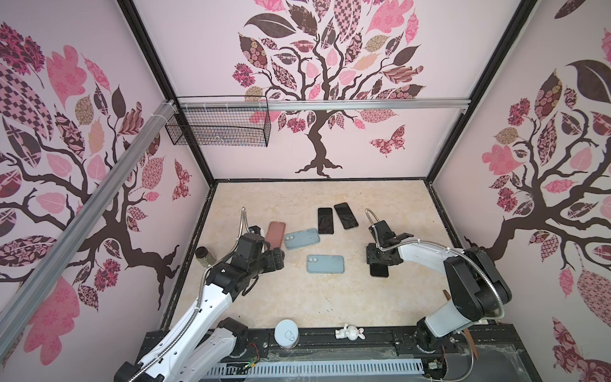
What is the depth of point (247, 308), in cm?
83.1
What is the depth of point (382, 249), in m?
0.70
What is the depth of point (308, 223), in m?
1.07
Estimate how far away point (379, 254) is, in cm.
81.3
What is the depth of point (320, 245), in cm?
98.6
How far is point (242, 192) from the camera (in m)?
1.19
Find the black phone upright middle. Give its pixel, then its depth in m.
(325, 215), 1.092 m
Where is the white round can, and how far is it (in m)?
(286, 335), 0.721 m
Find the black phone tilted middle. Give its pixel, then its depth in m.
(345, 213), 1.083 m
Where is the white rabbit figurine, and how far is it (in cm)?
(350, 332), 74.6 cm
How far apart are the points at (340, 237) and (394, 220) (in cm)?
26.8
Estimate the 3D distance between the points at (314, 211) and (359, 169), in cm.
36.0
